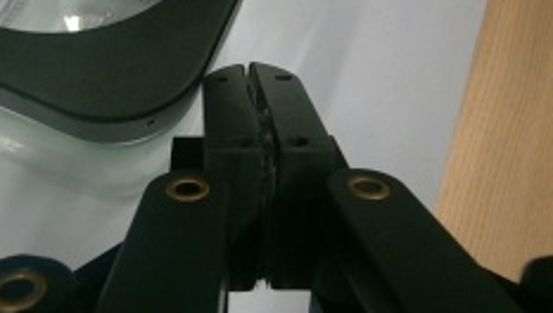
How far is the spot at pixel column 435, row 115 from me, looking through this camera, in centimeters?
It's roughly 18.8 centimeters from the lens.
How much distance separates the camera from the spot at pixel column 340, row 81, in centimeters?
It's about 18.2 centimeters away.
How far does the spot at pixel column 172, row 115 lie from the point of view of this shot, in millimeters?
The spot at pixel column 172, row 115 sits about 80 millimeters away.
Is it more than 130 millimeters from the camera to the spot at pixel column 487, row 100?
Yes.
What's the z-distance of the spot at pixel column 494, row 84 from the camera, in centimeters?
Close to 21.5 centimeters.
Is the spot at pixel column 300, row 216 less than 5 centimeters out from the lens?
No.
